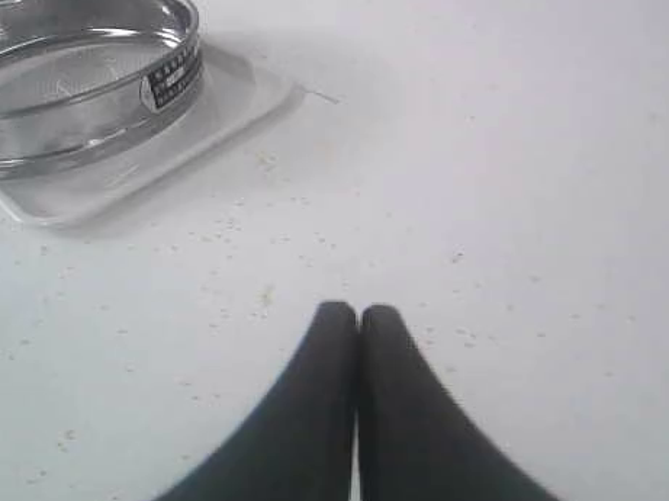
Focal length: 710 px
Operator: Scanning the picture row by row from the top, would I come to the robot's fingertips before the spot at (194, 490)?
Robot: Yes.
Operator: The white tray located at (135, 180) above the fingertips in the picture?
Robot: Yes.
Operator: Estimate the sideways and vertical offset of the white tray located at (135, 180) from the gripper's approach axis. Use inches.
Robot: Left 5.1in and down 3.3in.
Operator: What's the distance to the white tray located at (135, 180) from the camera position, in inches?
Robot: About 16.9in.
